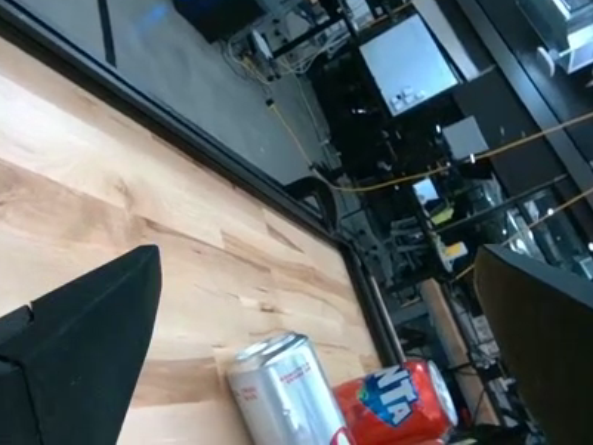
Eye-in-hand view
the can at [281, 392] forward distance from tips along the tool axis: 16.3 centimetres
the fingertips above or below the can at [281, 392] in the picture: above
